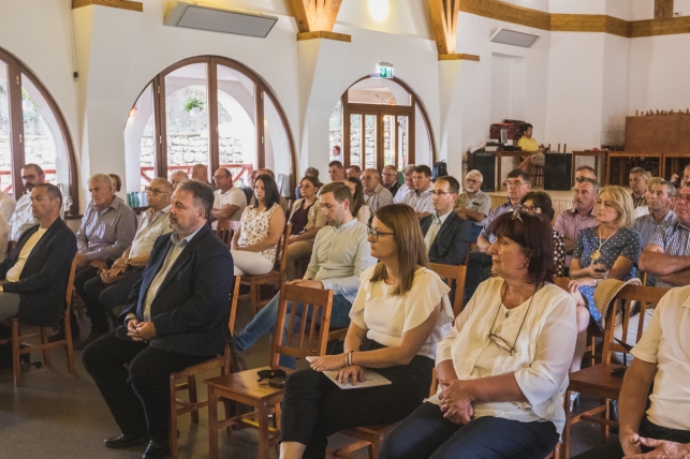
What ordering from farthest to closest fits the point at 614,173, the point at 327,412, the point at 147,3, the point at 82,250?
the point at 614,173, the point at 147,3, the point at 82,250, the point at 327,412

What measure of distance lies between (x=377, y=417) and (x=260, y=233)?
329 cm

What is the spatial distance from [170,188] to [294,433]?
8.66 feet

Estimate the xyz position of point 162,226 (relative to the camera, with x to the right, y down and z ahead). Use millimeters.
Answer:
(-1256, -18, 5387)

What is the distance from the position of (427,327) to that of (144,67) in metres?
6.67

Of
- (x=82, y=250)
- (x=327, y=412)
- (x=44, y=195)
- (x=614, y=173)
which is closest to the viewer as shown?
(x=327, y=412)

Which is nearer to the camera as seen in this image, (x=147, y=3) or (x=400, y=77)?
(x=147, y=3)

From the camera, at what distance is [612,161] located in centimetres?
1391

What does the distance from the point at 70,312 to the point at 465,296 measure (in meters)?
2.88

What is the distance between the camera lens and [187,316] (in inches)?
140

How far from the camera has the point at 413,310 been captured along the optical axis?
2.97 metres

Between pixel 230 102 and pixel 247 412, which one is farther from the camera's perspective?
pixel 230 102

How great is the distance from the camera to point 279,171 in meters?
10.5

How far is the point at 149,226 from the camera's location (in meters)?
5.47

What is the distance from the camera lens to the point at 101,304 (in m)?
5.71

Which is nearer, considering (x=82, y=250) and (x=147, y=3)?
(x=82, y=250)

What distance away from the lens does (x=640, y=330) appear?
3217mm

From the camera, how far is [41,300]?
480 cm

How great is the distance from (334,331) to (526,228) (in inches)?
57.3

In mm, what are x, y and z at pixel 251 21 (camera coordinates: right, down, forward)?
(-1126, -2529, 9400)

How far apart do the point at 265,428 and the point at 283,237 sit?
2.88 metres

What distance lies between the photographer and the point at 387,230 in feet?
9.86

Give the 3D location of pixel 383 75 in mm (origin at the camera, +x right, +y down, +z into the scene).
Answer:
(580, -2277, 11257)
